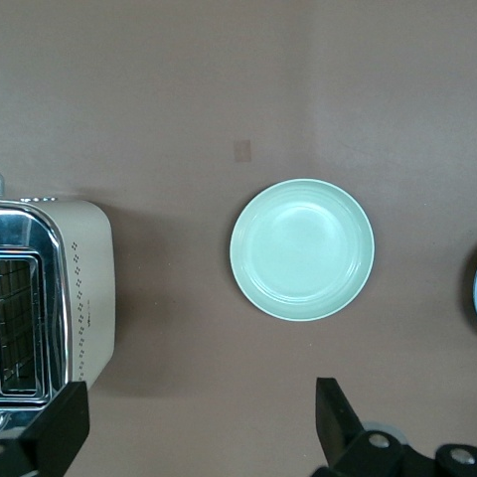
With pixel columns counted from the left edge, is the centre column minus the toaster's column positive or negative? positive
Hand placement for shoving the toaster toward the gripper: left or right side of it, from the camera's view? left
